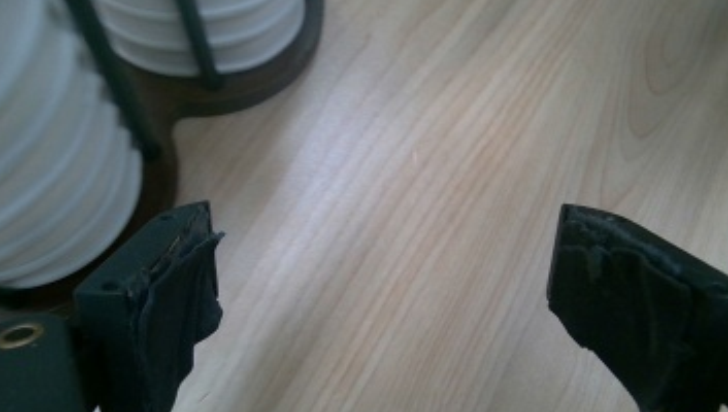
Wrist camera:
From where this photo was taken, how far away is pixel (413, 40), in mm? Pixel (413, 40) sits about 215 millimeters away.
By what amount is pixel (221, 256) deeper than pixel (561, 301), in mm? It's 76 millimeters farther away.
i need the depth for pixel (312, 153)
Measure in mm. Its depth is about 184 millimeters.
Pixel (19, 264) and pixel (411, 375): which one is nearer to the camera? Pixel (19, 264), it seems.
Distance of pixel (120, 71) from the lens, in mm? That's 123 millimeters.
